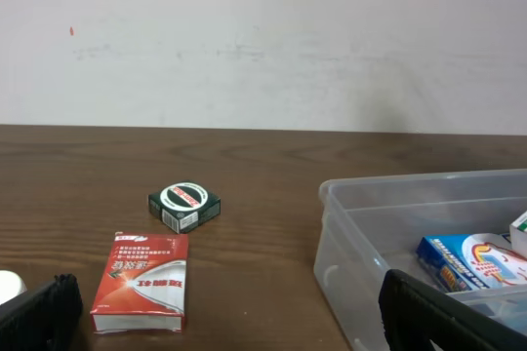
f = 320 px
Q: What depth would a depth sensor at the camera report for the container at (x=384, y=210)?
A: Approx. 31.0 cm
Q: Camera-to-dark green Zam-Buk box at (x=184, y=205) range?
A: Approx. 36.2 cm
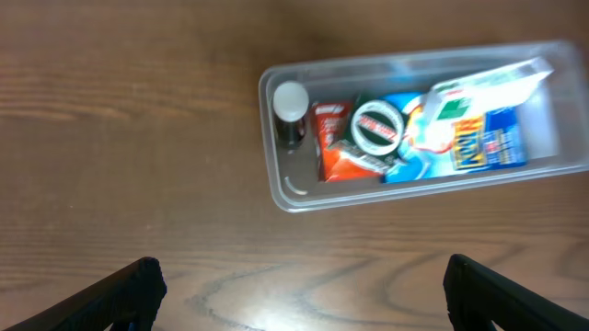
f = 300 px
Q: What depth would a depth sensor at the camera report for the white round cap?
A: Approx. 24.7 cm
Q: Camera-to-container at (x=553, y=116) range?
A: Approx. 31.6 cm
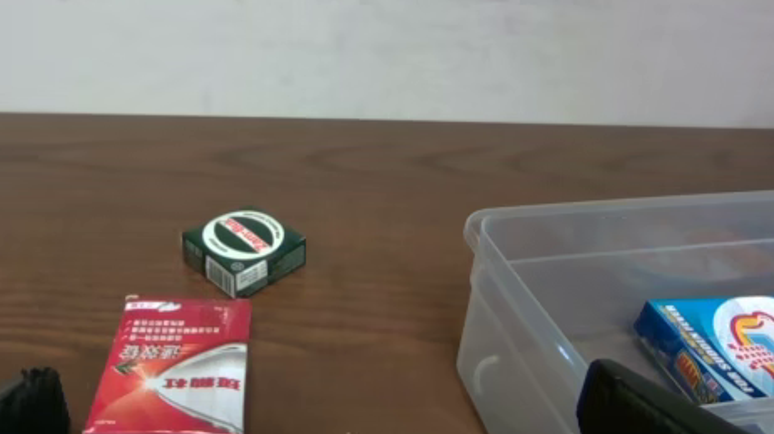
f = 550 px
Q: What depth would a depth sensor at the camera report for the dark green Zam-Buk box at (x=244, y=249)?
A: Approx. 36.2 cm
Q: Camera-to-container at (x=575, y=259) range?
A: Approx. 30.9 cm
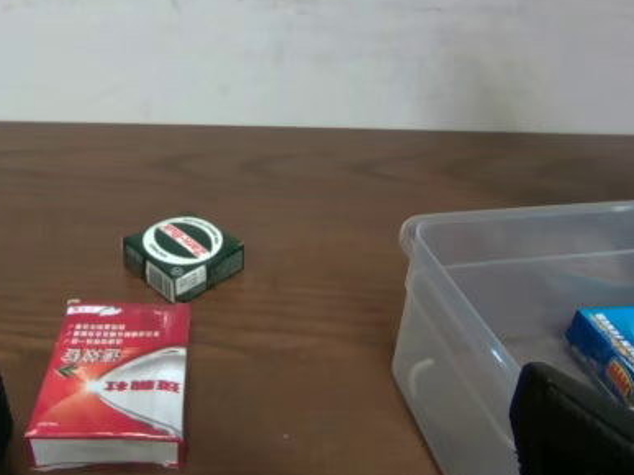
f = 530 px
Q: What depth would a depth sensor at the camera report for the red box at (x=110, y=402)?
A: Approx. 25.4 cm
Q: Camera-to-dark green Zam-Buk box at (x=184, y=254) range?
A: Approx. 36.3 cm
